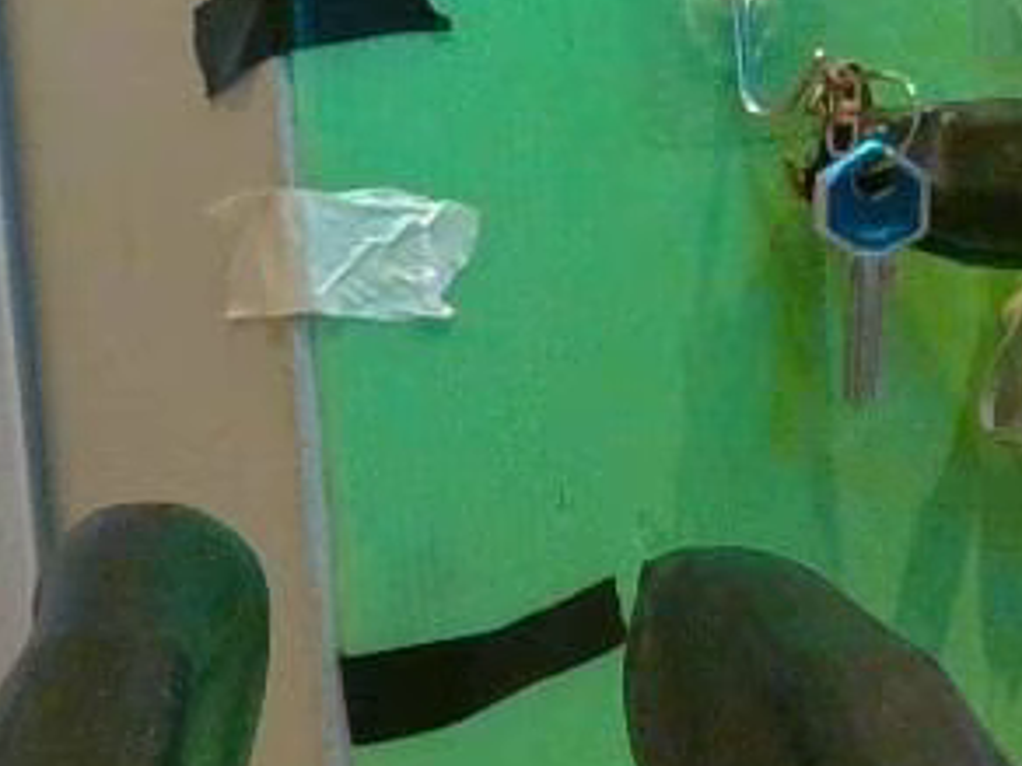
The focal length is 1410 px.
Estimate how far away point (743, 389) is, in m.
0.25
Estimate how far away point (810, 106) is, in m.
0.24
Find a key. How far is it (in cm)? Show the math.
Pixel: (869, 194)
Edge pixels: (871, 138), (871, 400)
Size in the image = 400 − 138 = 262 px
Actual size ≈ 4.8 cm
Distance = focal length × actual size ÷ size in the image = 1410 × 4.8 ÷ 262 = 25.8 cm
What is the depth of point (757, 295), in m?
0.24
